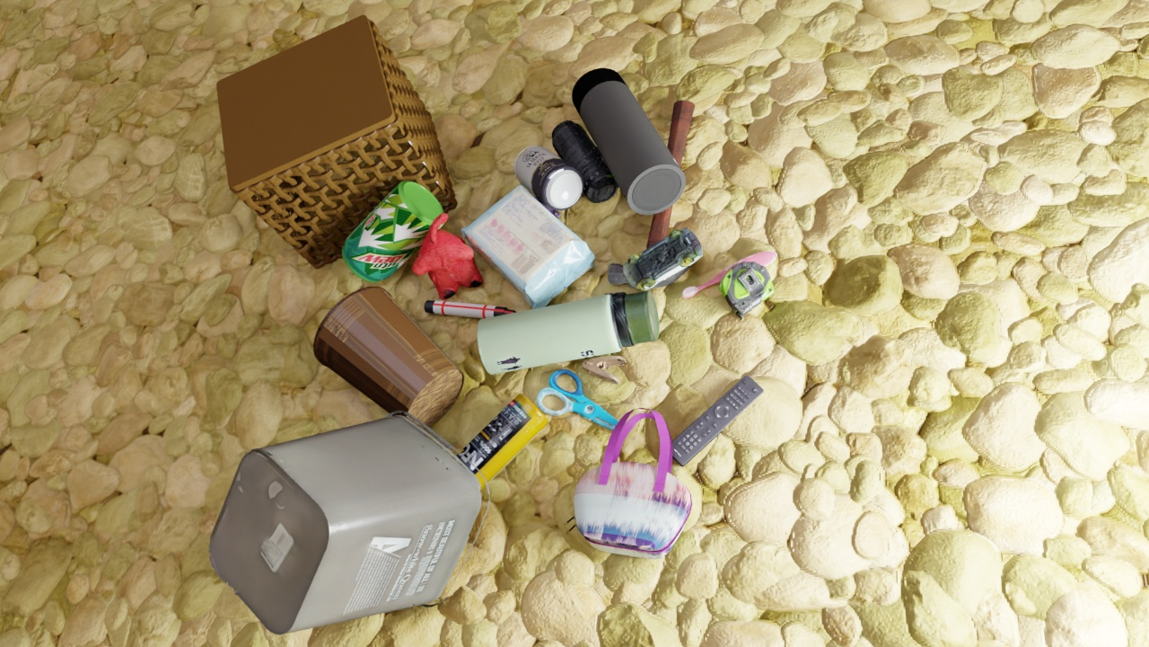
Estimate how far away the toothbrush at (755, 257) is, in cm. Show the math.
Edges: (681, 292), (776, 253)
Physical size across the view ≈ 13.4 cm
Apparent size = sqrt((776 - 681)^2 + (292 - 253)^2) = 103 px
Focal length ≈ 820 px
Depth = focal length * physical size / apparent size = 820 * 13.4 / 103 = 106.7 cm
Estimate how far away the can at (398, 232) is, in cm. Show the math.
Edges: (431, 192), (353, 273)
Physical size across the view ≈ 16.1 cm
Apparent size = sqrt((431 - 353)^2 + (273 - 192)^2) = 112 px
Depth = focal length * physical size / apparent size = 820 * 16.1 / 112 = 117.9 cm
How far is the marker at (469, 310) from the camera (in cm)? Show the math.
Edges: (424, 304), (513, 313)
Physical size across the view ≈ 12.7 cm
Apparent size = sqrt((513 - 424)^2 + (313 - 304)^2) = 89 px
Depth = focal length * physical size / apparent size = 820 * 12.7 / 89 = 117.0 cm
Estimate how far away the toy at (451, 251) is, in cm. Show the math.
Edges: (432, 221), (478, 286)
Physical size across the view ≈ 11.1 cm
Apparent size = sqrt((478 - 432)^2 + (286 - 221)^2) = 80 px
Depth = focal length * physical size / apparent size = 820 * 11.1 / 80 = 113.8 cm
